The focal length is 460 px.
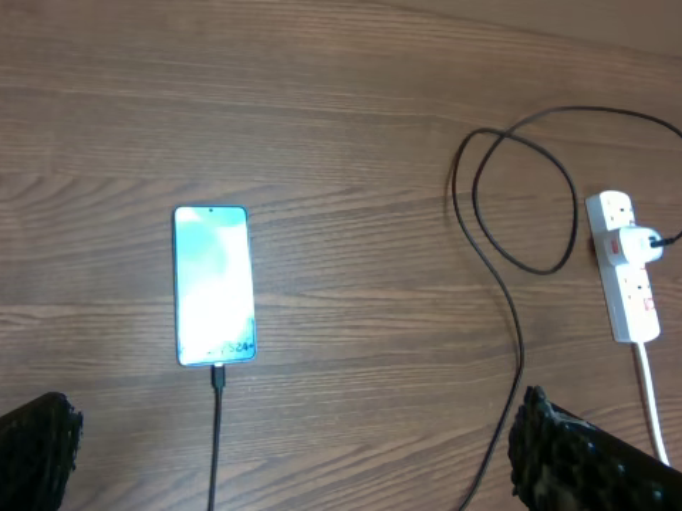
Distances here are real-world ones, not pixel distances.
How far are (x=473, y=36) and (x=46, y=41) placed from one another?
0.543 meters

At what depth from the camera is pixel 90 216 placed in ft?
1.389

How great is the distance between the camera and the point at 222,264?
457 millimetres

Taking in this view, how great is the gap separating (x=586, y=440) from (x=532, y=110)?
68.9 centimetres

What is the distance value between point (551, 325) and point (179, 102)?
1.739 ft

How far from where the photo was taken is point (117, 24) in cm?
46.9

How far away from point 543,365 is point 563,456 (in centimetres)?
56.8

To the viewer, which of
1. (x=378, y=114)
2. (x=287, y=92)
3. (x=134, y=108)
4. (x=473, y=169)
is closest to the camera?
(x=134, y=108)

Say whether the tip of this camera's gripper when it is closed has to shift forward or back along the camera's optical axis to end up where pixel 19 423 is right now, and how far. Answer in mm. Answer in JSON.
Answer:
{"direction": "back", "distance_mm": 22}

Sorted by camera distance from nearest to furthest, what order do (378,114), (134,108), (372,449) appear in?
(134,108), (372,449), (378,114)

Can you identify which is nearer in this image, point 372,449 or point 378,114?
point 372,449

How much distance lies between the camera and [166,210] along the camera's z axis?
0.453m

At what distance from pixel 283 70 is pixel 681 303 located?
0.667 metres

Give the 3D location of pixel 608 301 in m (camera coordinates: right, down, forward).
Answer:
(0.365, 0.063, 0.662)

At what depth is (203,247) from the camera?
0.453m

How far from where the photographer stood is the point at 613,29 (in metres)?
0.742

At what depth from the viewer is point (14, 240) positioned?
39.4 cm

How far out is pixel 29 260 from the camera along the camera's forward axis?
39.5 cm

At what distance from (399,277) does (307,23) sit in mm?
330

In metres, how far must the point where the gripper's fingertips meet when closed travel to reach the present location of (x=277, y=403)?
0.388

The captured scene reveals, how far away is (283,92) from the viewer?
20.92 inches

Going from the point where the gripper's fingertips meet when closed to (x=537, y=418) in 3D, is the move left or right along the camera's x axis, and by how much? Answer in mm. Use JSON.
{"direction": "right", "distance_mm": 48}

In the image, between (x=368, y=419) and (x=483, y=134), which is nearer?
(x=368, y=419)

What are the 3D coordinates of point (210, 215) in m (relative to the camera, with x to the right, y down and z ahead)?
(-0.133, -0.041, 0.461)

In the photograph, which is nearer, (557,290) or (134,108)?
(134,108)

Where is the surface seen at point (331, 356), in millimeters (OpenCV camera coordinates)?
(-11, 108, 493)

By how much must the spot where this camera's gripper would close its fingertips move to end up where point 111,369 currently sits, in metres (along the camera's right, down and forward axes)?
(-0.202, 0.071, 0.311)
